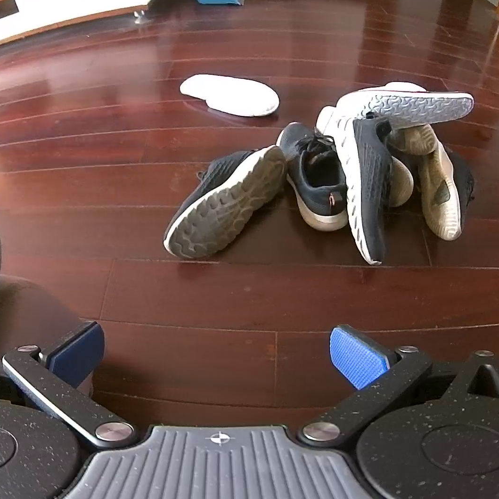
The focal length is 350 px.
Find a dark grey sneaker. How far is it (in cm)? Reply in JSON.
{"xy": [365, 159], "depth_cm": 52.3}
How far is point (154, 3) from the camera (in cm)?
125.2
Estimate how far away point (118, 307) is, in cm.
56.2
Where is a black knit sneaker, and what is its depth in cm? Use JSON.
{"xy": [237, 182], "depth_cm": 56.4}
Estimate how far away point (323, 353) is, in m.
0.501
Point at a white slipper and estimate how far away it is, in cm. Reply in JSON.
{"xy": [229, 94], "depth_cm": 78.7}
